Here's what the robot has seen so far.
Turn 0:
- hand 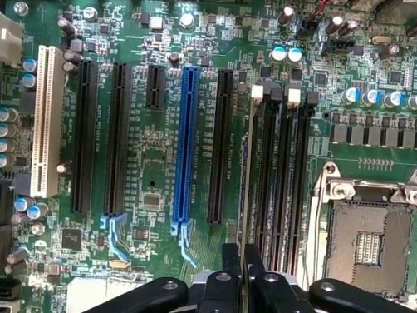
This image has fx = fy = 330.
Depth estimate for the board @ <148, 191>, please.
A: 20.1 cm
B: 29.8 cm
A
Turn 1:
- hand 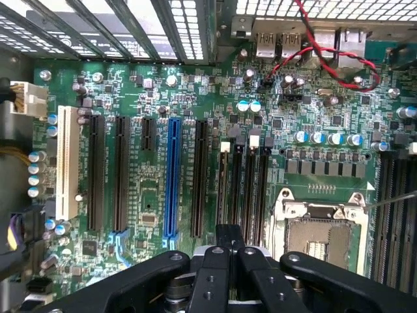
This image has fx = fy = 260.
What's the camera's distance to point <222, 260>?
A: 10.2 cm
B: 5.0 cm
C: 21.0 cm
A
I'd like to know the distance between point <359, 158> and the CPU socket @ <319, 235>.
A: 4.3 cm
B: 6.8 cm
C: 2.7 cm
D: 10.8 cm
B
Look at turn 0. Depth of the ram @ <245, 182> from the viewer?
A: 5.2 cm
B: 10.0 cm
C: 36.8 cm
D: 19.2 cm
D
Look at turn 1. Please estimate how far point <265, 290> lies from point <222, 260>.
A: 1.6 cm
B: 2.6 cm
B
